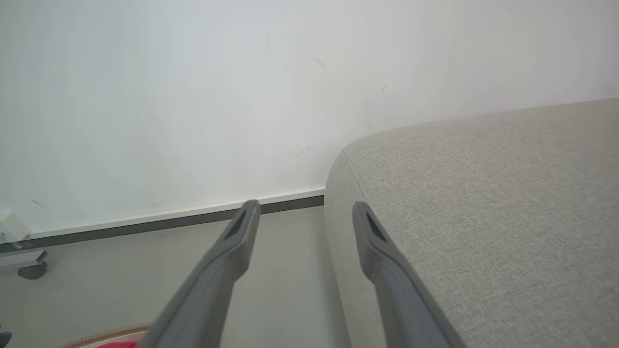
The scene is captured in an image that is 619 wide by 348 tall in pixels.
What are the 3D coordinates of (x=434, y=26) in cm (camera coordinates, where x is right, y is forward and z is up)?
(28.4, 50.6, 37.1)

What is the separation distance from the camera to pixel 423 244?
0.213m

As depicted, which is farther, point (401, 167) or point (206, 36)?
point (206, 36)

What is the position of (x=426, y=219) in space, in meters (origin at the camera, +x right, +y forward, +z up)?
(0.116, 0.229, -0.026)

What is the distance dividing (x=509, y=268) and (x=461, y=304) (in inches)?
1.80

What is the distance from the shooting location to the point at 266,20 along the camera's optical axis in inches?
18.86

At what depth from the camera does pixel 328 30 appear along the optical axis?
1.633 ft

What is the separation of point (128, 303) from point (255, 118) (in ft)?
1.850

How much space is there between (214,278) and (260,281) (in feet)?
1.829

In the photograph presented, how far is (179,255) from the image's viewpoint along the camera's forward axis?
2.242ft

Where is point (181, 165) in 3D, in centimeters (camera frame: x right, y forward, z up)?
(-35.0, 65.0, 7.8)

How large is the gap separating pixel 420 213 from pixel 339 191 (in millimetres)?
141

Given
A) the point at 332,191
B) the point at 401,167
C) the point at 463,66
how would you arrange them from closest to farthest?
1. the point at 401,167
2. the point at 332,191
3. the point at 463,66

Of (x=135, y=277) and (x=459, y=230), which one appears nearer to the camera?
(x=459, y=230)

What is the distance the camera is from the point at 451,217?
218 millimetres

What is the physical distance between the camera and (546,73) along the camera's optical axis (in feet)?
1.896

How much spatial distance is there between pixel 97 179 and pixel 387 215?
791 mm

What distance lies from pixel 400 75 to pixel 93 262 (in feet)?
3.341

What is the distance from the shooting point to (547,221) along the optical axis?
184 mm

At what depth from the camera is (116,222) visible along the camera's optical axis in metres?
0.730

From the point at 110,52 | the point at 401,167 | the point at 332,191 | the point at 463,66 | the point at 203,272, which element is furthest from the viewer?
the point at 463,66

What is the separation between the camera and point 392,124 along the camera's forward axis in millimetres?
630

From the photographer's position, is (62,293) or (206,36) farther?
(62,293)
